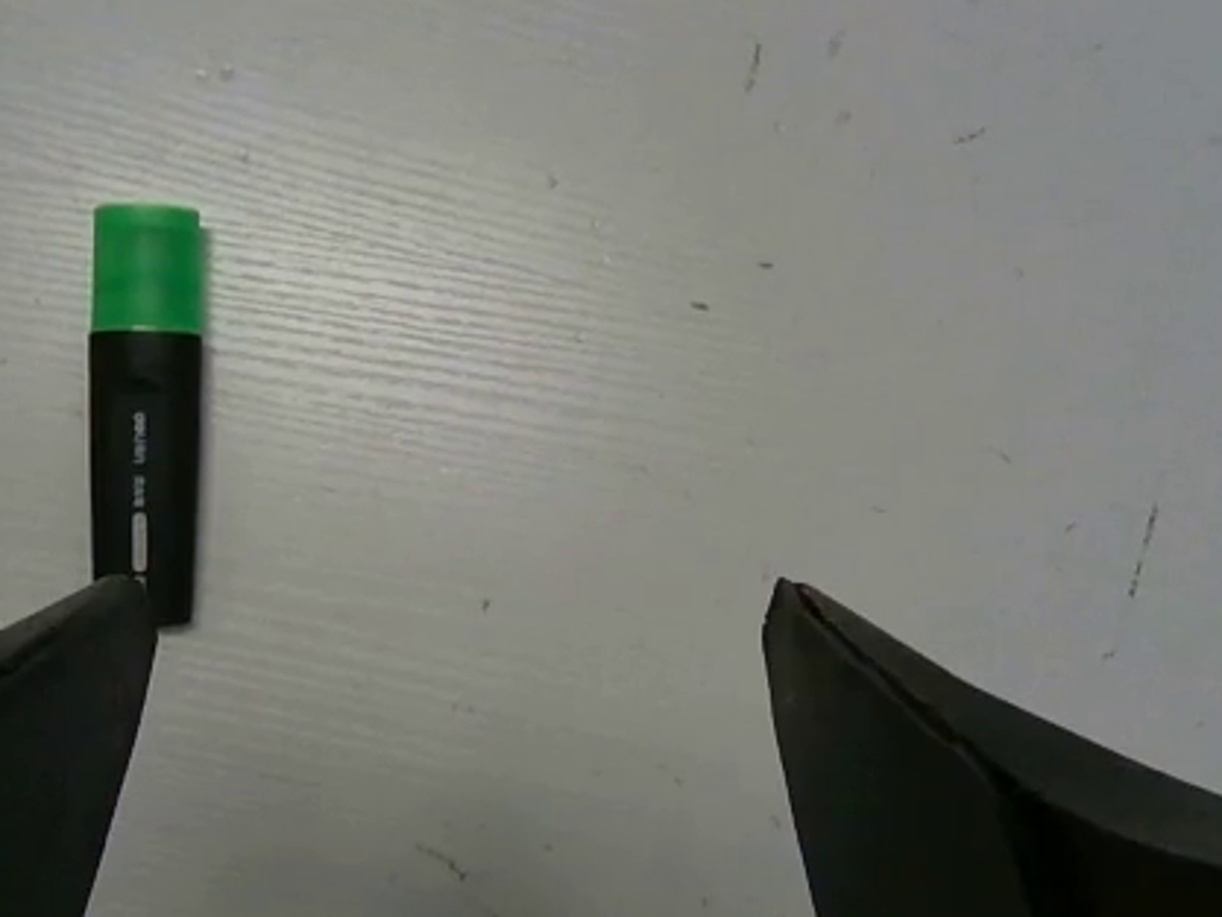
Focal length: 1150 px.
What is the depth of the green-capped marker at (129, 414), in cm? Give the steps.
Physical span ≈ 2.7 cm
Edges: (89, 414), (200, 416)
Apparent span = √((200 - 89)² + (416 - 414)²) = 111 px
Depth = focal length × physical span / apparent span = 1150 × 2.7 / 111 = 28.0 cm
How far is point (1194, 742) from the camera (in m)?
0.316
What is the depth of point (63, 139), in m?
0.297
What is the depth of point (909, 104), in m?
0.319
